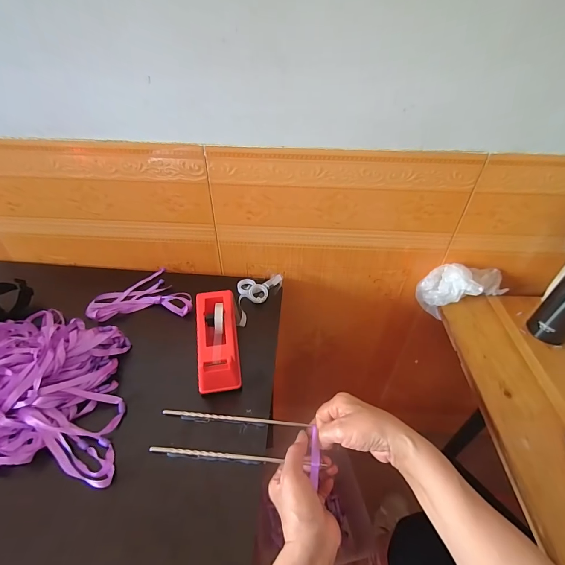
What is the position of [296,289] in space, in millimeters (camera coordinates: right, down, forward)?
(31, 17, 719)

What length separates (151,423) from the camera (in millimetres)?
442

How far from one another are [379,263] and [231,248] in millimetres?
305

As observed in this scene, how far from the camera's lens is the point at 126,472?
1.300ft

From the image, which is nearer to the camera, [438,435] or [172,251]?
[172,251]

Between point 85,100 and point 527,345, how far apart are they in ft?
2.873

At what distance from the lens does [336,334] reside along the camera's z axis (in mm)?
842

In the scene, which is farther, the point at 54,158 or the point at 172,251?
the point at 172,251

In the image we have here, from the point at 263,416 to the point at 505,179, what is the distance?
0.541 meters

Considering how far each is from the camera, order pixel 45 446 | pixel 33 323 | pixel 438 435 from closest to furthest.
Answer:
pixel 45 446
pixel 33 323
pixel 438 435

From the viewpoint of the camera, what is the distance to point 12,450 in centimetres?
39.4

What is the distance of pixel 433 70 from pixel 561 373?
52.7cm

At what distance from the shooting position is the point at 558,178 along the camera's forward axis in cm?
52.9

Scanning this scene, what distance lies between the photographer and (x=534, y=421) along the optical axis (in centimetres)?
47.1

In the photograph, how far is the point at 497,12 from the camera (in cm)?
41.8

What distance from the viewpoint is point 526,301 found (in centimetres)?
66.3

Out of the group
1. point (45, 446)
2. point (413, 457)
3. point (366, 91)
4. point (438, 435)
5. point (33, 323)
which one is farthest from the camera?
point (438, 435)

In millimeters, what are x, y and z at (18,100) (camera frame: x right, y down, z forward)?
(-471, -326, 576)

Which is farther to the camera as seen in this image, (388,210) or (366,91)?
(388,210)

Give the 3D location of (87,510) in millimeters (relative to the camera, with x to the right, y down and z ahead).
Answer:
(-223, 260, 368)

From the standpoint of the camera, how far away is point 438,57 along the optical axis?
0.461 m

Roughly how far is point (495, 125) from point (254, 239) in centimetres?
44.1

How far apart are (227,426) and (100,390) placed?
197 mm
